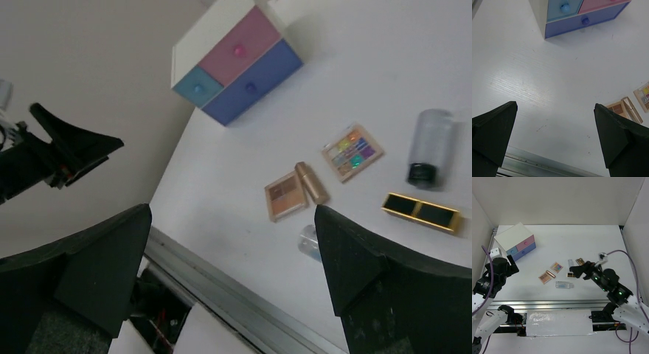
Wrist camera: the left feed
how long the bottle near (429, 146) is, in cm? Return JSON.
Answer: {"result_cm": 9.8}
How far away does the bottle near (429, 146) sit from the point where this was shot, in cm? Return JSON.
Answer: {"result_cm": 33.1}
